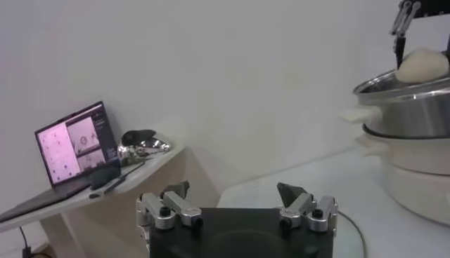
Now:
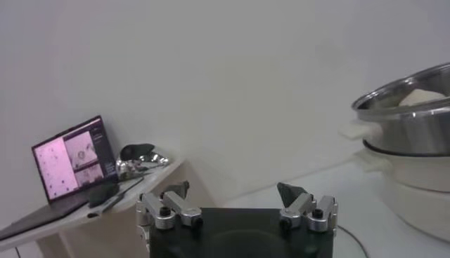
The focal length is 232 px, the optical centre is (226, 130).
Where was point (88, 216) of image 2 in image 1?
[90, 197]
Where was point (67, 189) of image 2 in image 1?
[70, 174]
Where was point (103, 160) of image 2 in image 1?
[104, 146]
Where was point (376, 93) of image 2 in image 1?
[378, 79]
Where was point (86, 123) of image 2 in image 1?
[88, 108]
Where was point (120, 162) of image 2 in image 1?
[122, 148]
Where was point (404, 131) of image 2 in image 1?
[404, 114]
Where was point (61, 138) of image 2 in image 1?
[63, 123]
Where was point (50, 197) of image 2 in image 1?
[54, 181]
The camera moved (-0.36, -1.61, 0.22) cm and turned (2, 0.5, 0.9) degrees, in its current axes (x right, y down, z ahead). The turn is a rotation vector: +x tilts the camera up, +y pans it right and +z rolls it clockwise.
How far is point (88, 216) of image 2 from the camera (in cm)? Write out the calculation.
In image 1: (90, 197)
Lens distortion: small
With the camera's turn undone = (90, 197) rotated by (-2, -0.5, -0.9) degrees = (87, 208)
Disparity in y = 208 - 216 = -8 px, too small to triangulate
Depth ≈ 49.0 cm
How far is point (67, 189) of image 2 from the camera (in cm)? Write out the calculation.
In image 1: (70, 174)
Lens distortion: small
With the camera's turn undone = (70, 174) rotated by (-2, -0.5, -0.9) degrees = (67, 185)
Disparity in y = 185 - 189 = -4 px, too small to triangulate
Depth ≈ 91.0 cm
